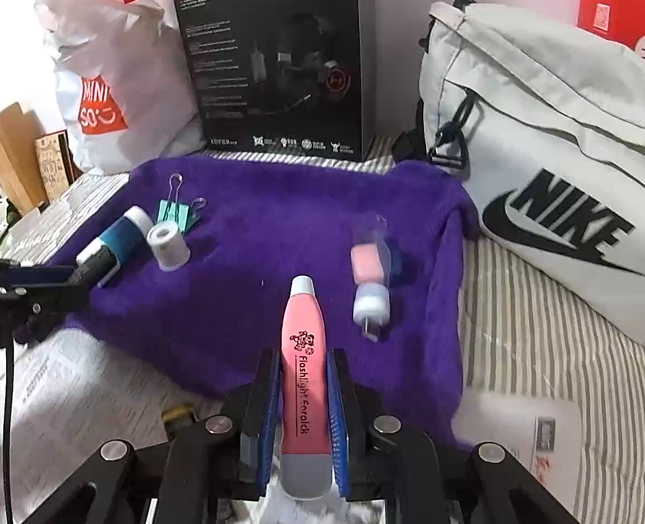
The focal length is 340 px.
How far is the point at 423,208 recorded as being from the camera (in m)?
0.273

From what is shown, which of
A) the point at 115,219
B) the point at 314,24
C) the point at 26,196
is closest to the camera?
the point at 314,24

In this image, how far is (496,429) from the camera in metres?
0.163

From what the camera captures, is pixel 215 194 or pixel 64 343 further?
pixel 215 194

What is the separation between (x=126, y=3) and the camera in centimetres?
27.7

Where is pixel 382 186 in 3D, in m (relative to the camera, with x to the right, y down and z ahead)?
(0.052, -0.065, 0.288)

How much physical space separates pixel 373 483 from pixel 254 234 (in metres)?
0.253

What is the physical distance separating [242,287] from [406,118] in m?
0.309

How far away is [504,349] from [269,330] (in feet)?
0.534

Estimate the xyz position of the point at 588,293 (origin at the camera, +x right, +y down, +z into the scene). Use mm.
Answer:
(211, 23, 209)

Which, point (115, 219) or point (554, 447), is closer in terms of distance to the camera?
point (554, 447)

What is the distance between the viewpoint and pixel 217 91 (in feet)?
1.184

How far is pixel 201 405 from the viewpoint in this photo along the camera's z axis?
19.0 cm

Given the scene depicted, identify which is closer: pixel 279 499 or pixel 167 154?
pixel 279 499

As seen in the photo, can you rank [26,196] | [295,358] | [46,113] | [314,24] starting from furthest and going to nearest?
[26,196], [46,113], [314,24], [295,358]

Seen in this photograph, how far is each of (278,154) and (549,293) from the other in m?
0.334

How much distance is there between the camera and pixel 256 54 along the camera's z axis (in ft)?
1.031

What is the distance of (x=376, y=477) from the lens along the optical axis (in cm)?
6.3

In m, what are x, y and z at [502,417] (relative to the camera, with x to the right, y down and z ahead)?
(0.108, 0.090, 0.167)

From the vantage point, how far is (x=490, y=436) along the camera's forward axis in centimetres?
16.1

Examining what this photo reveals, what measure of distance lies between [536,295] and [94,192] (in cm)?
53.0

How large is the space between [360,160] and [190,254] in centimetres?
21.6

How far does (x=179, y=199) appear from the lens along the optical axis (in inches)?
13.42
